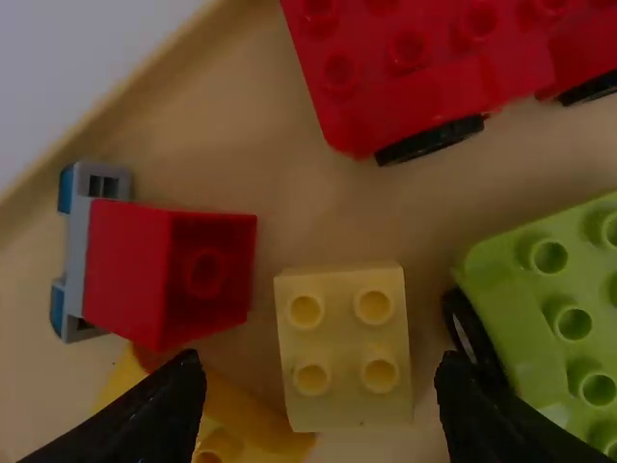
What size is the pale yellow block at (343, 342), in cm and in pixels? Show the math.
True size ≈ 4.0 cm
Endpoints: (338, 267), (350, 427)
Apparent size = √((350 - 338)² + (427 - 267)²) = 160 px
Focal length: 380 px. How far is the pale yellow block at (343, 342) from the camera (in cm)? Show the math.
Depth = focal length · true size / apparent size = 380 · 4.0 / 160 = 9.5 cm
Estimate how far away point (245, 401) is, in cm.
11.5
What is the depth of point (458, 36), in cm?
8.4
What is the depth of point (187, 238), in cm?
9.1
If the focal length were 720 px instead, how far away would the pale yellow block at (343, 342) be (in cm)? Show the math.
Depth = focal length · true size / apparent size = 720 · 4.0 / 160 = 18.0 cm
